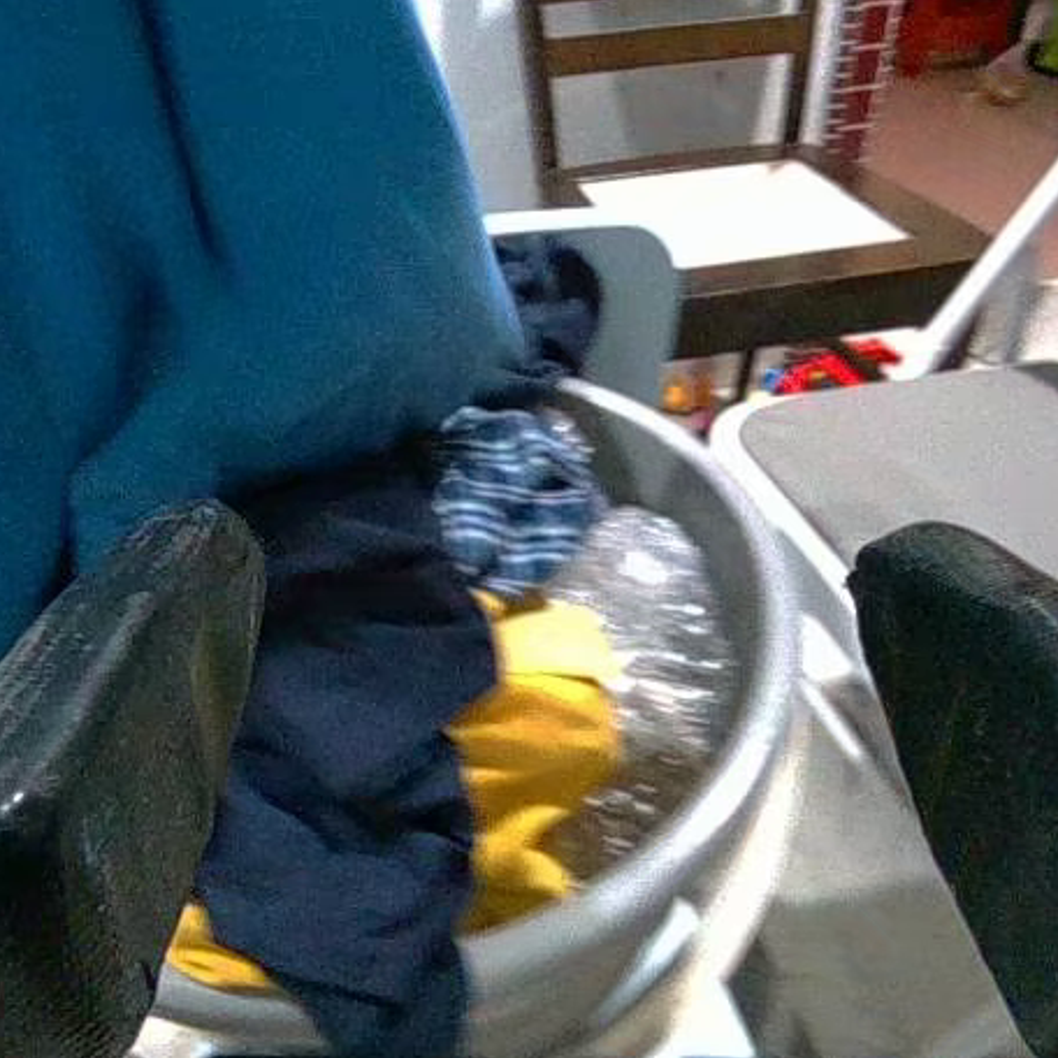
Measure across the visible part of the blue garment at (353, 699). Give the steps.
True size ≈ 17.4 cm
Edges: (323, 1032), (375, 462)
Size in the image = √((375 − 323)² + (1032 − 462)²) = 572 px
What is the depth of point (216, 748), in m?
0.091
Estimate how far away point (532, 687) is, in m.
0.297
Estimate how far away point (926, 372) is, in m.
0.844
